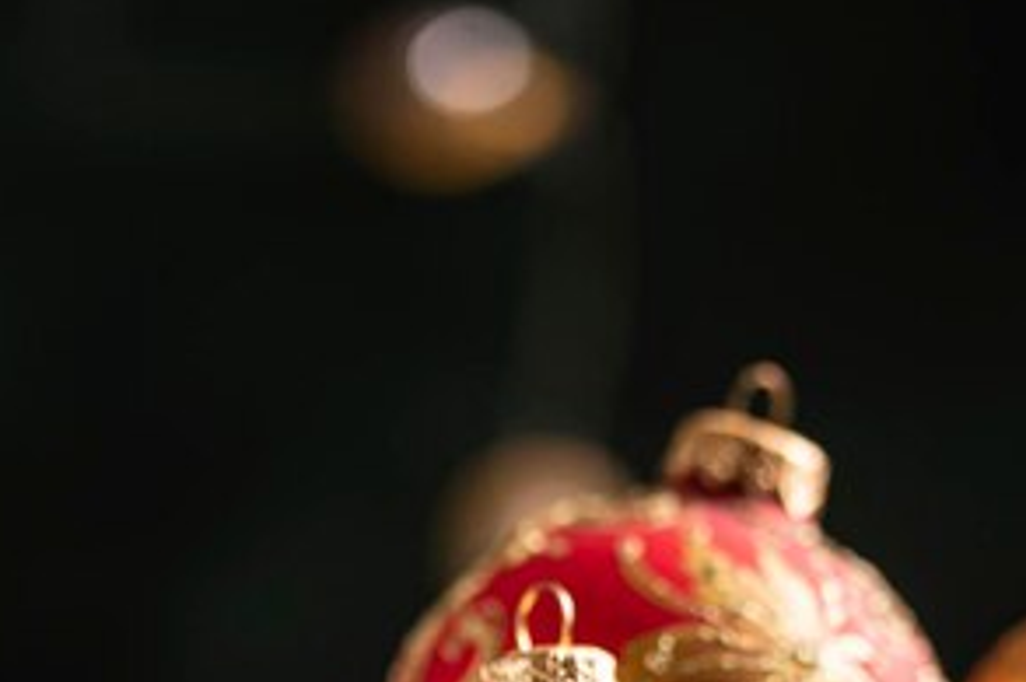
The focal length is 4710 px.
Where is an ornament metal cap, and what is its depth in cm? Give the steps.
Position in the image: (751, 445)
Edge pixels: (681, 424), (828, 473)
Size in the image = √((828 − 681)² + (473 − 424)²) = 155 px
Physical size ≈ 2.4 cm
Depth = focal length × physical size / size in the image = 4710 × 2.4 / 155 = 72.9 cm
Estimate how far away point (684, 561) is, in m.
0.691
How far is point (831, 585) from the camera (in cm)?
70.1
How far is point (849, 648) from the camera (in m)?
0.692
